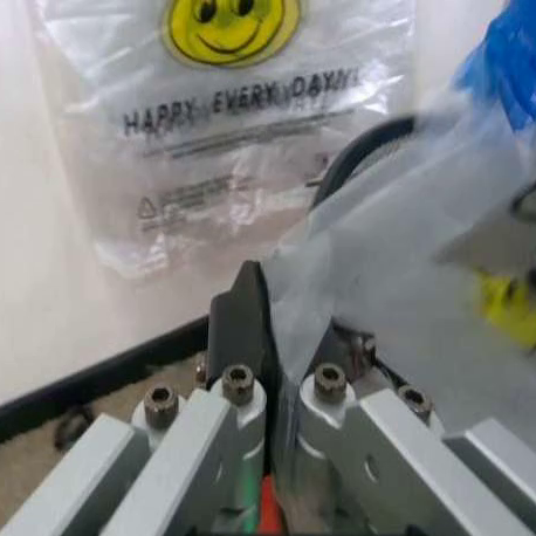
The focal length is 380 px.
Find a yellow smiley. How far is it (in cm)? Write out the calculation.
Position in the image: (210, 32)
Edges: (164, 33), (293, 33)
Size in the image = 293 − 164 = 129 px
Physical size ≈ 12.1 cm
Distance from the camera = focal length × physical size ÷ size in the image = 380 × 12.1 ÷ 129 = 35.6 cm
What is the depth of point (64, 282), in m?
0.458
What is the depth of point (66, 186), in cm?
40.3
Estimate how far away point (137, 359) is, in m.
0.558
